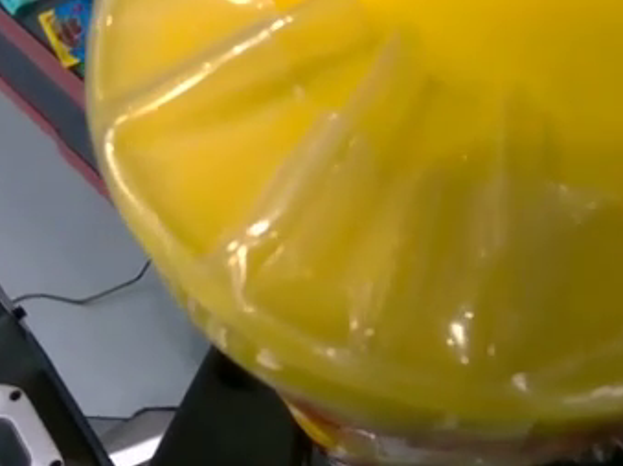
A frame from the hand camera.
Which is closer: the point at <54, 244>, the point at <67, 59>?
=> point at <67, 59>
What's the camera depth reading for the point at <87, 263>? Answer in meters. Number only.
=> 1.36
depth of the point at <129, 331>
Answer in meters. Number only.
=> 1.29
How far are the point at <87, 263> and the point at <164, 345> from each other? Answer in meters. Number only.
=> 0.27
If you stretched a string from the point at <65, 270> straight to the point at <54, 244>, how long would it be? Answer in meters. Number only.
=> 0.07
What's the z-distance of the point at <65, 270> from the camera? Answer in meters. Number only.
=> 1.37
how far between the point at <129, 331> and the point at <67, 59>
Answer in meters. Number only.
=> 0.58
